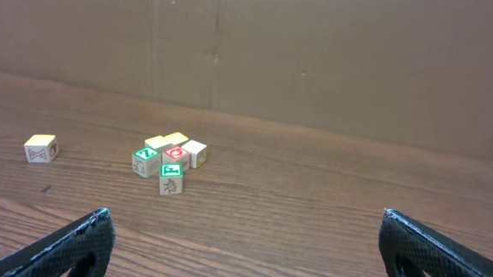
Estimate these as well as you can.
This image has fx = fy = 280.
(1) Along the approach axis only, how far from the fingertips to the red-faced cube near (176, 155)? Roughly is fine. Spell it out.
Solution: Twenty-eight centimetres.
(2) Which way should the end effector shift to line up with the red-faced cube near (176, 155), left or right?
Solution: Left.
